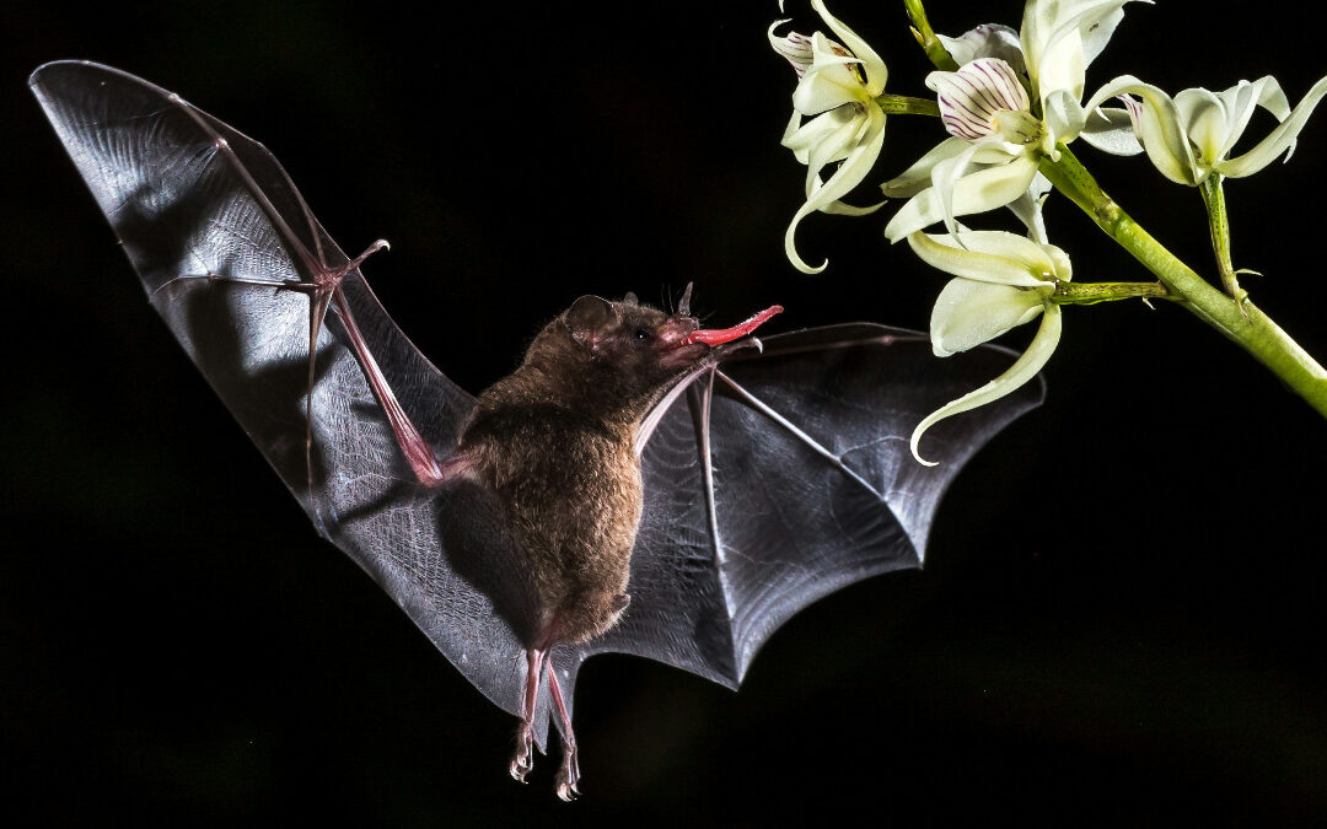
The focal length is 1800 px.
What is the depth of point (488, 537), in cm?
32.7
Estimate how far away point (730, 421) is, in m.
0.373
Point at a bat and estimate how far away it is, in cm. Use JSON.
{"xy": [508, 459], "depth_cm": 32.1}
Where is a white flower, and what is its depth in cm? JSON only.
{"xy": [990, 305], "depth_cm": 27.0}
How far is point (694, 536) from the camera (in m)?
0.371
